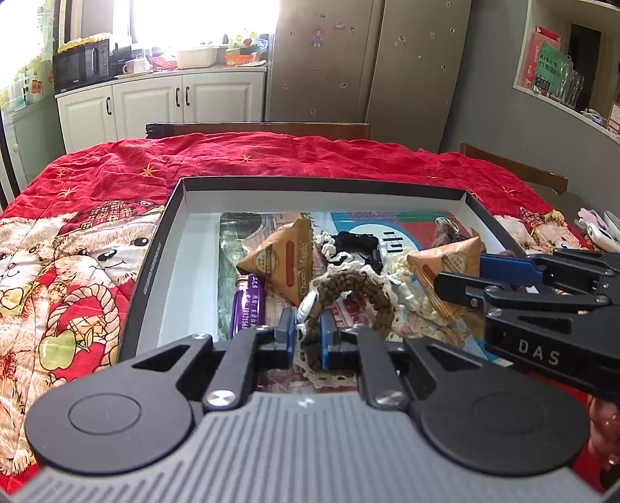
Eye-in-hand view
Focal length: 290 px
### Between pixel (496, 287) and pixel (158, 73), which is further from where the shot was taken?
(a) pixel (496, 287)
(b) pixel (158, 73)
b

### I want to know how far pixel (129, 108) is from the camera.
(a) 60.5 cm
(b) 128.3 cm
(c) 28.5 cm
b

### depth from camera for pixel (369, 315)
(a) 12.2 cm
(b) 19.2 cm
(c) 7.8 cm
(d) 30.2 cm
b

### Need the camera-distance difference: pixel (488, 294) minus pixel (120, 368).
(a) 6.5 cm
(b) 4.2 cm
a

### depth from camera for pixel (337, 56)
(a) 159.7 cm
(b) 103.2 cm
b

